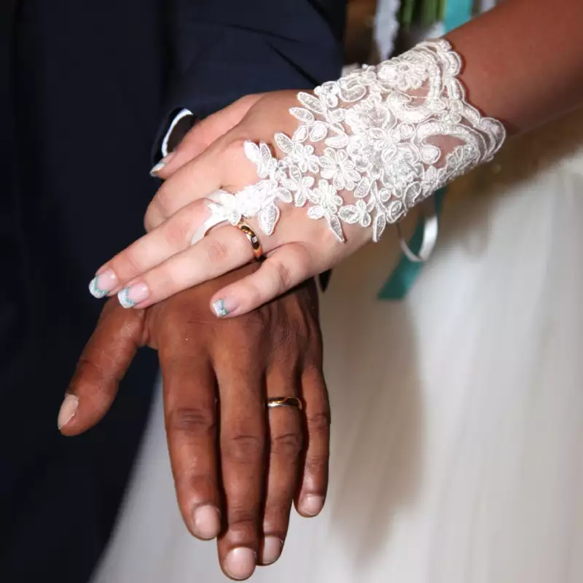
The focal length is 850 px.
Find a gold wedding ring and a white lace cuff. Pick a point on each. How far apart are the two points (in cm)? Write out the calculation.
Gold wedding ring: pixel (251, 240), depth ≈ 38.4 cm
White lace cuff: pixel (369, 146), depth ≈ 39.9 cm
Gap in the image plane ≈ 7.0 cm
Depth gap = 39.9 - 38.4 = 1.5 cm
Straight-line distance = sqrt(gap in the image plane^2 + depth gap^2) = sqrt(7.0^2 + 1.5^2) = 7.2 cm
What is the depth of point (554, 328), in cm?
47.1
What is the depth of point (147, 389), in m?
0.565
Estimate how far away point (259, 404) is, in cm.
36.1
